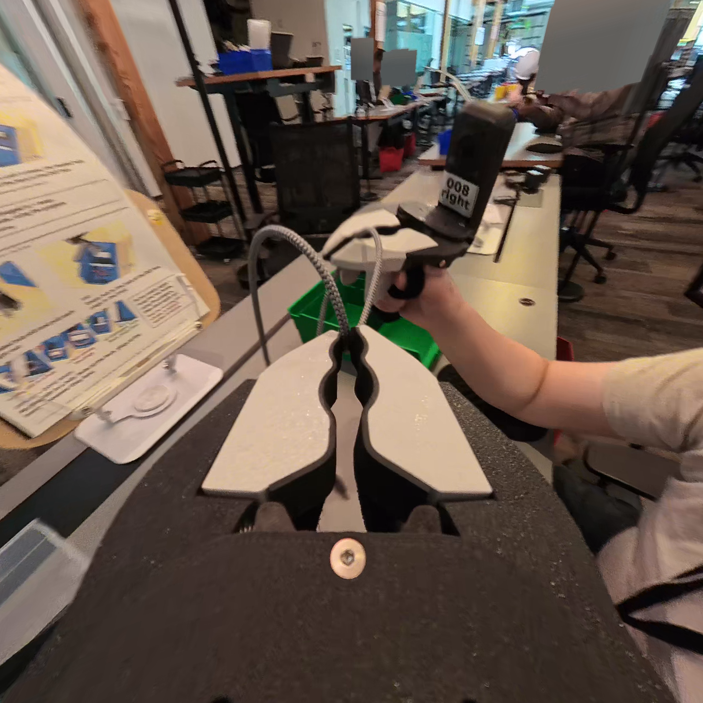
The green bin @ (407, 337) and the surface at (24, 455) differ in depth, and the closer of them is the green bin @ (407, 337).
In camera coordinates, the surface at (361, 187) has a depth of 3.98 m.
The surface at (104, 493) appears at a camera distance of 0.45 m.
